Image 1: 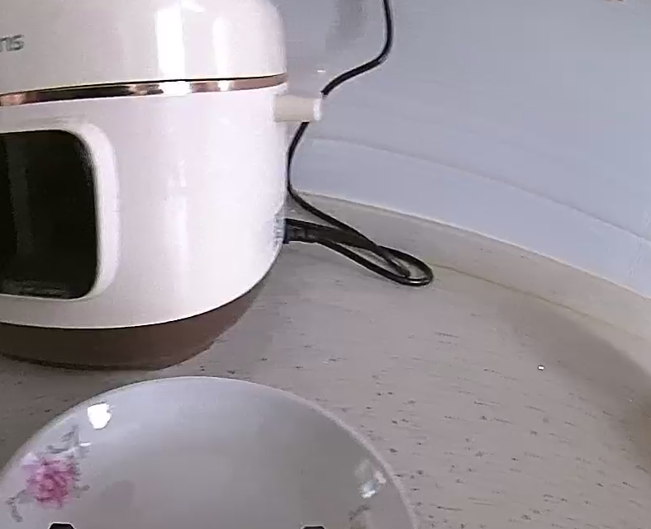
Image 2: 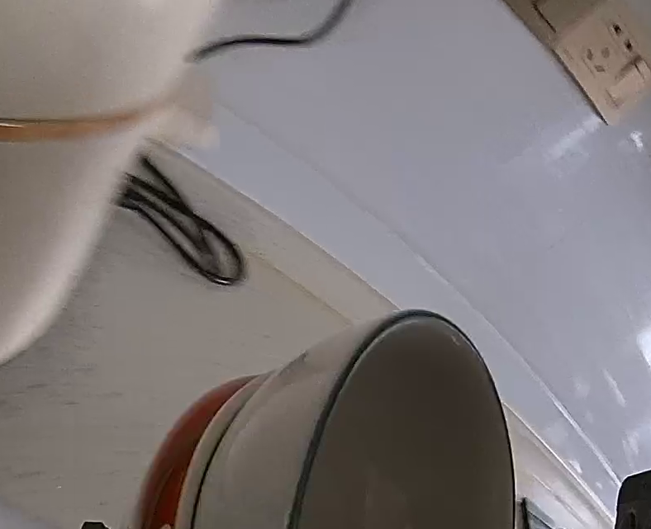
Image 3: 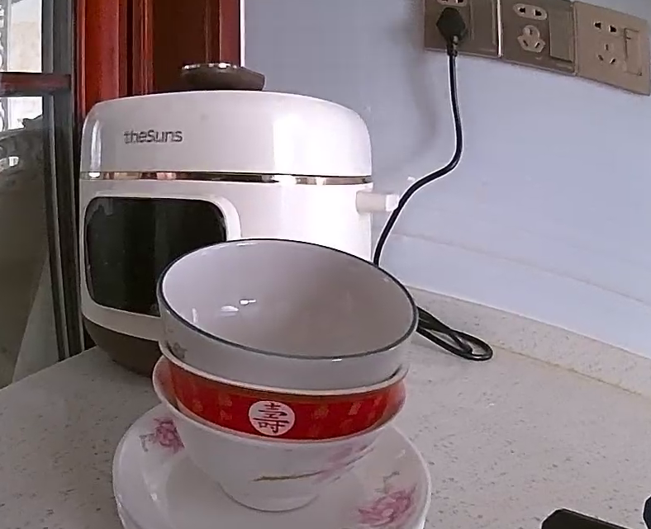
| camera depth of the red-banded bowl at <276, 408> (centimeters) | 17 |
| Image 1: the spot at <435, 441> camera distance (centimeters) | 26 |
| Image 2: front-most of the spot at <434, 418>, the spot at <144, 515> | spot at <144, 515> |
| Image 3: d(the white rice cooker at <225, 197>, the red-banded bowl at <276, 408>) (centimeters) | 18 |
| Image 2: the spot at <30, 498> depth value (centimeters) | 18 |
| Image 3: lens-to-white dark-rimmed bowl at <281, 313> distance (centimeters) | 23 |
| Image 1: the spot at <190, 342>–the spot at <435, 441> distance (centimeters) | 14 |
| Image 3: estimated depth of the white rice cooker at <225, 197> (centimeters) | 32 |
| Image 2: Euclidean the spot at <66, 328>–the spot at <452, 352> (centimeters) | 22 |
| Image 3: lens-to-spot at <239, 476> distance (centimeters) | 18 |
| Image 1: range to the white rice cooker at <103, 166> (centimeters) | 20 |
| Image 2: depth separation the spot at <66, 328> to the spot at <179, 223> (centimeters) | 14 |
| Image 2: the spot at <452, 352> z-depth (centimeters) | 13 |
